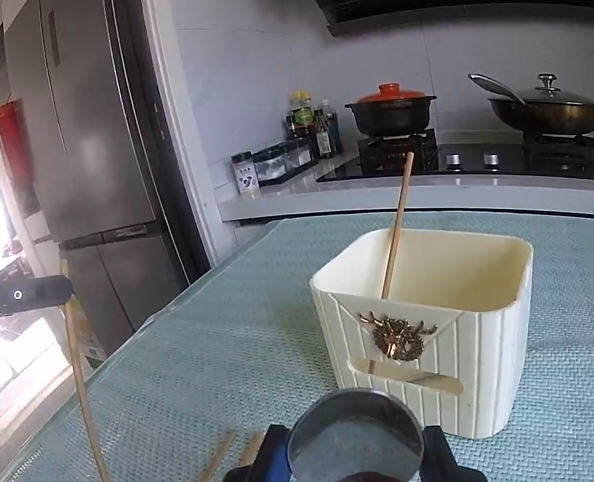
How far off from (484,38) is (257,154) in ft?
2.62

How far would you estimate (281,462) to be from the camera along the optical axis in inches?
3.73

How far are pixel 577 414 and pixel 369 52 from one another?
49.93 inches

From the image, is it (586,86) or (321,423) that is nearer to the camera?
(321,423)

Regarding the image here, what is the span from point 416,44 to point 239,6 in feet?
1.89

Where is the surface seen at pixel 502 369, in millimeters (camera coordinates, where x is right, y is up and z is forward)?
(138, -83, 225)

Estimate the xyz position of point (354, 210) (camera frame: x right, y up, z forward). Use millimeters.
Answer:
(123, 67, 840)

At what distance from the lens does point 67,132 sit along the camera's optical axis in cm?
115.6

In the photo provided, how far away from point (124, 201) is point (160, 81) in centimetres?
41.5

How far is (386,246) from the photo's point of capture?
14.50 inches

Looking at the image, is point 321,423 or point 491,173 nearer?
point 321,423

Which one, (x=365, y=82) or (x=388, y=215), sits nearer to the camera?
(x=388, y=215)

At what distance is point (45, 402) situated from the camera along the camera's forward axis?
2.19 m

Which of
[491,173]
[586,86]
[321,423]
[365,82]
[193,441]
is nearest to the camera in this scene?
[321,423]

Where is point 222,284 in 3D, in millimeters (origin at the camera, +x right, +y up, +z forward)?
(-131, -73, 671)

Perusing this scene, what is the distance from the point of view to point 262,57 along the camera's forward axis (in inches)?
46.93

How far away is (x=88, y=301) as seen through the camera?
1.56 meters

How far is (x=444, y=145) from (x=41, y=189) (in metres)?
1.57

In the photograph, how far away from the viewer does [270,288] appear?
1.998 ft

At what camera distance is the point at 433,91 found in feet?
3.87

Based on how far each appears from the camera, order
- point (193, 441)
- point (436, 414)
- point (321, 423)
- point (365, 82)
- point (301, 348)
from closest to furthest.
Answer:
point (321, 423), point (436, 414), point (193, 441), point (301, 348), point (365, 82)

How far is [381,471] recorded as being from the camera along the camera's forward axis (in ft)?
0.31

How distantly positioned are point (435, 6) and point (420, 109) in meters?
0.39
